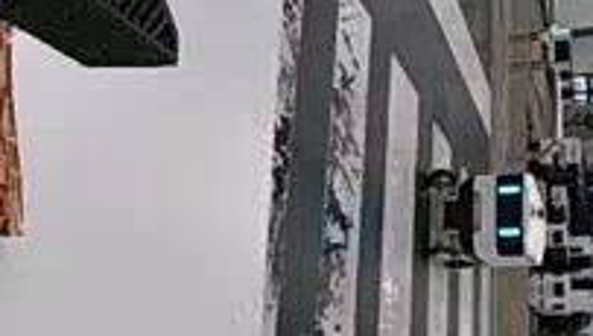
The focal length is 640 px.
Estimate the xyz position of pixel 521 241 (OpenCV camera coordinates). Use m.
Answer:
(1.384, 0.446, 3.729)

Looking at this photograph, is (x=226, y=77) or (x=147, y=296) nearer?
(x=147, y=296)

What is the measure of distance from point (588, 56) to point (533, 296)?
7.542 meters

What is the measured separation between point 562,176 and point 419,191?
216.65 inches

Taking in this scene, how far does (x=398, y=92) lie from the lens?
12.036 feet

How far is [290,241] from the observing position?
7.663 ft

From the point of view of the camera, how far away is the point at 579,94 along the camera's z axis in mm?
13989

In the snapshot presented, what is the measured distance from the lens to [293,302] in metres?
2.328

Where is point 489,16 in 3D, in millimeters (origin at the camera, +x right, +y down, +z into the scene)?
(2154, -1698, 6985)

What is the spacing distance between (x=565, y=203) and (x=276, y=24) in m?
8.888

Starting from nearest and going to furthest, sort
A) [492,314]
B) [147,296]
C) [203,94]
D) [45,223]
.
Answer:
[45,223], [147,296], [203,94], [492,314]

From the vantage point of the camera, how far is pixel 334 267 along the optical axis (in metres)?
2.680

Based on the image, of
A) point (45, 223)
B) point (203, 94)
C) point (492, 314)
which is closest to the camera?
point (45, 223)

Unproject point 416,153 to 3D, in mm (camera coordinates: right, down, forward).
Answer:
(754, -91, 3935)

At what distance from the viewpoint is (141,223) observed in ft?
1.598

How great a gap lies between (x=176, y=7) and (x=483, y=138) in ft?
19.884

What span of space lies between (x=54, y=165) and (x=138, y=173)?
0.251 ft

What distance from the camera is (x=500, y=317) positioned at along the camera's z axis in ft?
21.298

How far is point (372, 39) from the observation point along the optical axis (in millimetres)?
3299

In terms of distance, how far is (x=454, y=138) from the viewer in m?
4.985

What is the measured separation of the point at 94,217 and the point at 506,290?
6825 mm

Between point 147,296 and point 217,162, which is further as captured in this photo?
point 217,162
